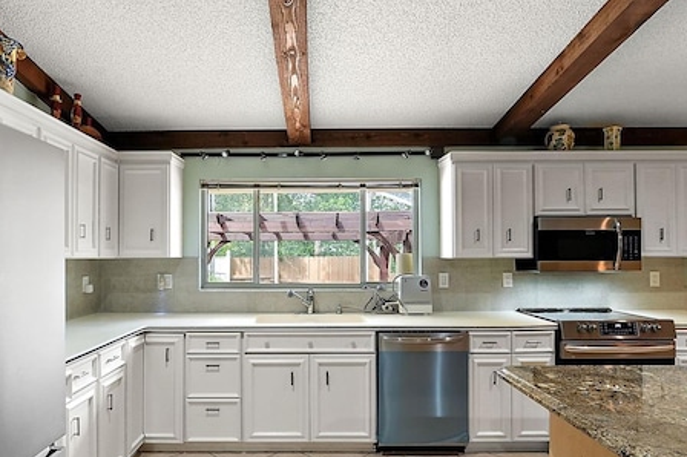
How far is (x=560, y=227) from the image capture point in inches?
132

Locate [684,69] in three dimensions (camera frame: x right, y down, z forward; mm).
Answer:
(2065, -951, 2824)

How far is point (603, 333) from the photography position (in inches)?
116

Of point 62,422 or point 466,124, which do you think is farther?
point 466,124

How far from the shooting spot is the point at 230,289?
3471 millimetres

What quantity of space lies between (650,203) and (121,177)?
4118 millimetres

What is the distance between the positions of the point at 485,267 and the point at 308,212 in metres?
1.58

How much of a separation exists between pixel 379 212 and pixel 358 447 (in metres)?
1.91

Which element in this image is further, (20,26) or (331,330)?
(331,330)

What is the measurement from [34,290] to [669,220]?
418 centimetres

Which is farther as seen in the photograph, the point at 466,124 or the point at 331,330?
the point at 466,124

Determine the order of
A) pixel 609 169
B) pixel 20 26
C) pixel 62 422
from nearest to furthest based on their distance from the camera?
1. pixel 62 422
2. pixel 20 26
3. pixel 609 169

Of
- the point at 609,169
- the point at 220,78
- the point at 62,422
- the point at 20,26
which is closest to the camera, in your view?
the point at 62,422

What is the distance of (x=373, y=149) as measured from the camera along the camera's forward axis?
3.67 m

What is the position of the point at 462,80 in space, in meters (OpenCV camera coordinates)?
(0.74, -0.93, 2.81)

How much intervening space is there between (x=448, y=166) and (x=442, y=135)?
1.17ft

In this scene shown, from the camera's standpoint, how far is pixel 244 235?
359 cm

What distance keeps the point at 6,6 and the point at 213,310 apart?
2.37m

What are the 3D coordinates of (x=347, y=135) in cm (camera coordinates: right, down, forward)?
(1, -77, 360)

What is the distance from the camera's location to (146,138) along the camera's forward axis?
11.3 feet

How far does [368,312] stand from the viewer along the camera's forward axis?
11.4ft

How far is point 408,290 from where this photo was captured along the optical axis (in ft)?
10.7

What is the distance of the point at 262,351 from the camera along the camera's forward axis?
2.77m
